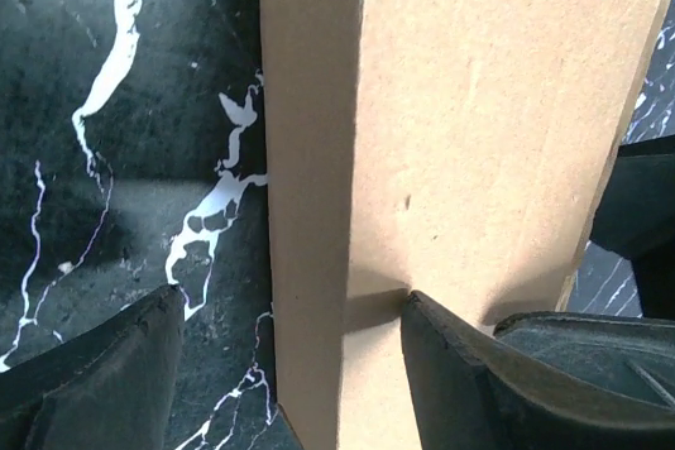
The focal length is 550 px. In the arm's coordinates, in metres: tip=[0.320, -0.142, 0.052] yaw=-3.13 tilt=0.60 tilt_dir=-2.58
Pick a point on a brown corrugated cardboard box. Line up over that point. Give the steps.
Brown corrugated cardboard box: at (459, 52)
Going straight down, the gripper lands at: (235, 236)
Error right in the picture ≈ 0.029 m
Error up in the picture ≈ 0.068 m
Picture right, in the arm's axes = (cos(yaw), sin(yaw)) = (cos(-3.13), sin(-3.13)) = (-1.000, -0.012)
Picture up, in the arm's axes = (-sin(yaw), cos(yaw)) = (0.012, -1.000)
Move = error right * picture right + error up * picture up = 0.029 * (-1.000, -0.012) + 0.068 * (0.012, -1.000) = (-0.028, -0.068) m
Target = tip + move = (0.320, -0.142) + (-0.028, -0.068) = (0.292, -0.210) m
Distance to move = sqrt((-0.028)^2 + (-0.068)^2) = 0.074 m
Lined up before the move (within 0.02 m)? 0.074 >= 0.02, so no
